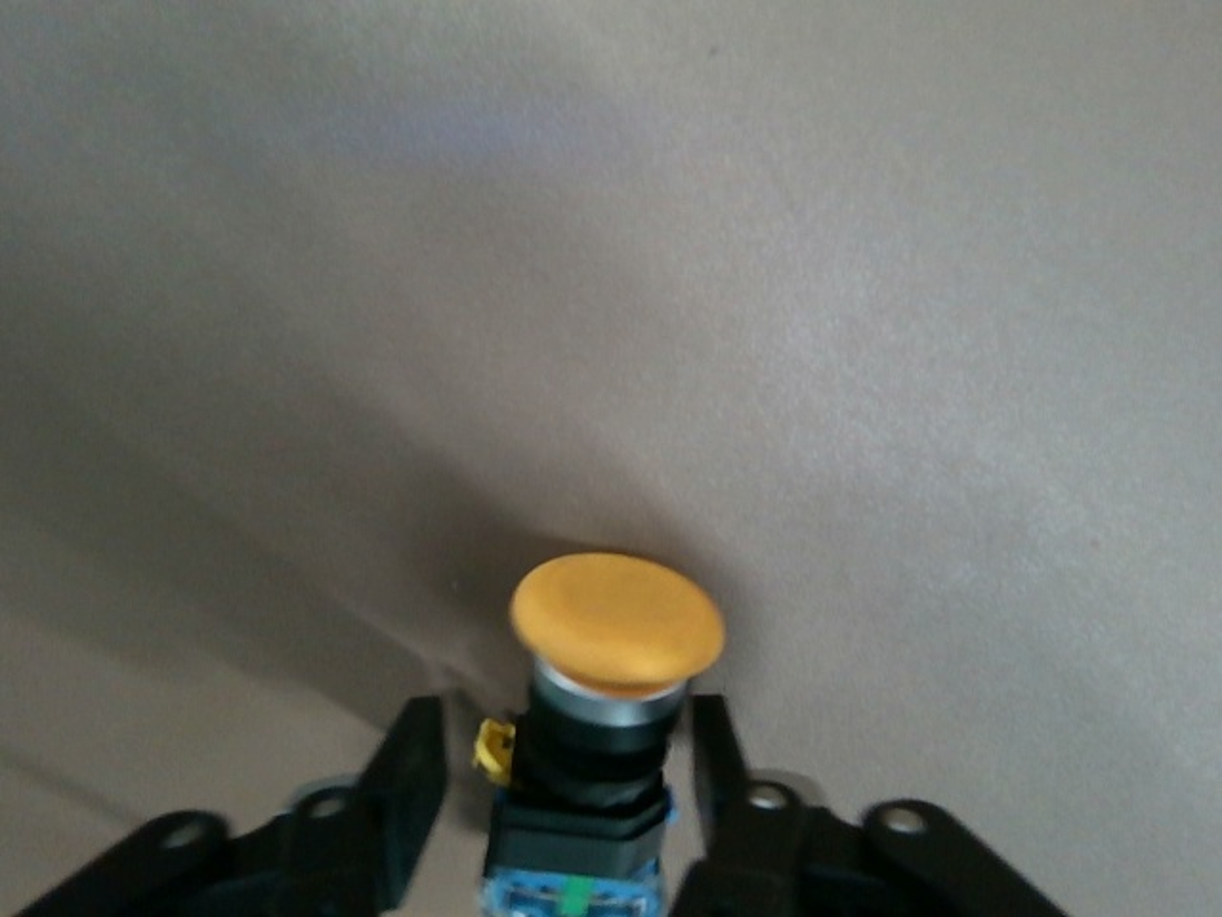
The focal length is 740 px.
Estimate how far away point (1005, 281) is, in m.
0.143
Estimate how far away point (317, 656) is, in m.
0.163
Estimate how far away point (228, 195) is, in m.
0.137
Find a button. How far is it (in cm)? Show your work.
Pixel: (615, 621)
Edge pixels: (516, 590), (716, 656)
Size in pixels = √((716 - 516)² + (656 - 590)²) = 211 px
Real size ≈ 3.8 cm
Depth = focal length × real size / size in pixels = 740 × 3.8 / 211 = 13.3 cm
